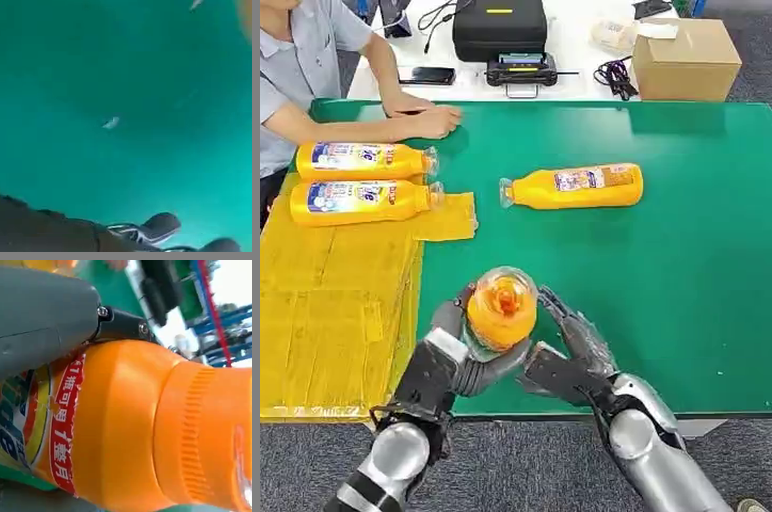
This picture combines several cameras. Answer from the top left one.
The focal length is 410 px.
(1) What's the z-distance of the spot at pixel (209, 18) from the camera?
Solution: approx. 22 cm
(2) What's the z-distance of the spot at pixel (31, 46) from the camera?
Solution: approx. 21 cm
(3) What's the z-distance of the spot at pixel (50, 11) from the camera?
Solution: approx. 20 cm
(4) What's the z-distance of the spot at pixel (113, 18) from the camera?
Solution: approx. 21 cm
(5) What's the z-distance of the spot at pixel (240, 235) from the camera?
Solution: approx. 33 cm
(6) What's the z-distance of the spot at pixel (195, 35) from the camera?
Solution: approx. 22 cm
